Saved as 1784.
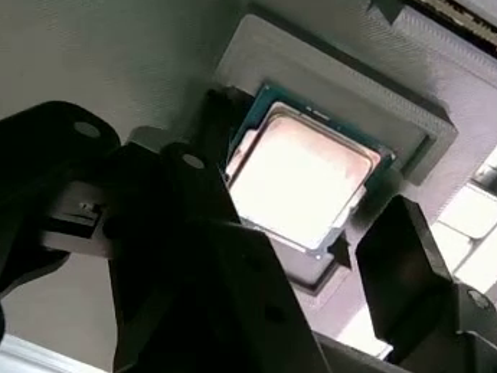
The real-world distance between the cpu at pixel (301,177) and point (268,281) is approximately 56 millimeters.
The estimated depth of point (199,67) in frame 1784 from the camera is 143 millimeters.
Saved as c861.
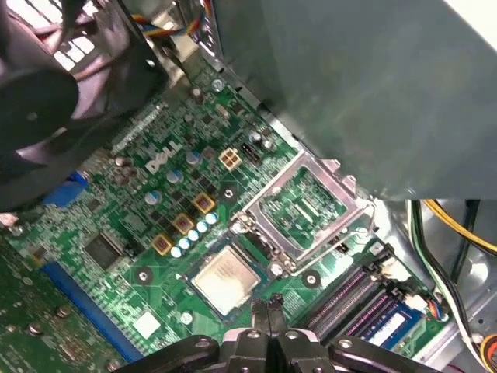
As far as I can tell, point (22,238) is 195 millimeters from the camera.
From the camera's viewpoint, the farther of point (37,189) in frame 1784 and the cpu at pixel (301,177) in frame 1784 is the cpu at pixel (301,177) in frame 1784.
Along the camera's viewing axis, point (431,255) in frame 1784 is 133 millimeters out.
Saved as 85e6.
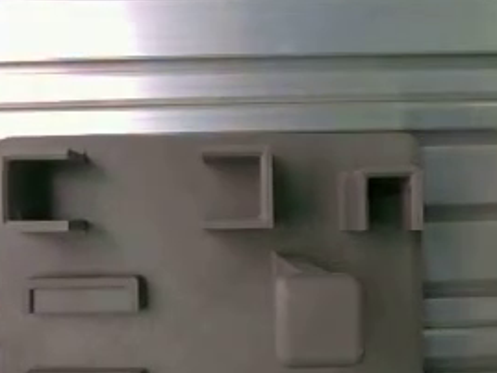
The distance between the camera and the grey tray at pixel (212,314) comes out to 374 millimeters.
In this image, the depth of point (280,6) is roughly 387 millimeters.
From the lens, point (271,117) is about 386 millimeters away.
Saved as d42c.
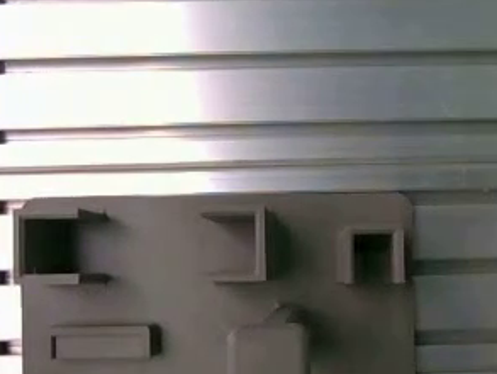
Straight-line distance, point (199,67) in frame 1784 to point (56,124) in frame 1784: 46 millimeters.
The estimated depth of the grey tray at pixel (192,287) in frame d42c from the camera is 379 millimeters.
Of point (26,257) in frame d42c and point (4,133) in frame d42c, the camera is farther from point (4,133) in frame d42c.
